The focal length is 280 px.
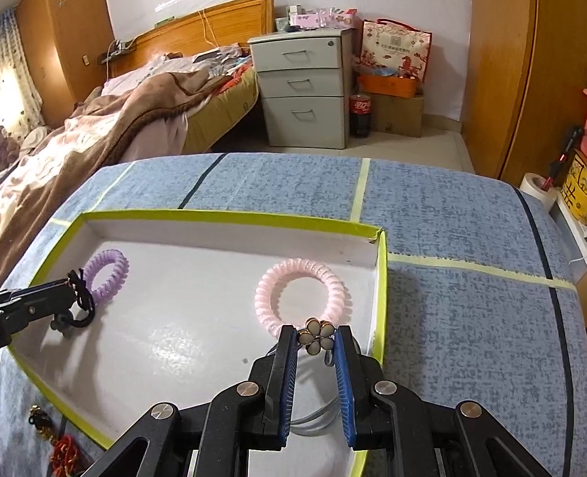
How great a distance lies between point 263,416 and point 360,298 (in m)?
0.102

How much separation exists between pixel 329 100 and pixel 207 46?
3.067 feet

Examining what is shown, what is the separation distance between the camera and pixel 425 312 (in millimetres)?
142

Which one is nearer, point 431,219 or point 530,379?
point 530,379

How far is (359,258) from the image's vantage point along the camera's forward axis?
0.538 feet

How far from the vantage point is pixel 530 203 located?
0.625 ft

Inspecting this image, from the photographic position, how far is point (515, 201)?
0.193m

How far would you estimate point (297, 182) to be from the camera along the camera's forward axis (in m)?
0.238

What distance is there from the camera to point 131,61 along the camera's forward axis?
60.69 inches

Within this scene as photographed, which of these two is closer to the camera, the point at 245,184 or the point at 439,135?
the point at 245,184

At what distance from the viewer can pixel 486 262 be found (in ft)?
0.514

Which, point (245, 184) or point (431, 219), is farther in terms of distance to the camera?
point (245, 184)

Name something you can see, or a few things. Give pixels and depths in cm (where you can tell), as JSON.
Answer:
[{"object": "flower hair tie", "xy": [318, 339]}, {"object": "blue cloth", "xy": [451, 233], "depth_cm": 17.9}, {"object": "pink coil tie", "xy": [302, 296]}]

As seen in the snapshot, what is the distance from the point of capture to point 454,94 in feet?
4.049

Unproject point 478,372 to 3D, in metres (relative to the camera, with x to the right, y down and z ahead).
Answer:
(0.097, 0.069, 0.110)

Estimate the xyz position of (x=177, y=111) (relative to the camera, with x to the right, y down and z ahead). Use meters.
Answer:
(-0.391, -0.432, 0.815)

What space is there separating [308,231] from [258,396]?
0.109m

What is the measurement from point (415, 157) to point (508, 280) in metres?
1.195
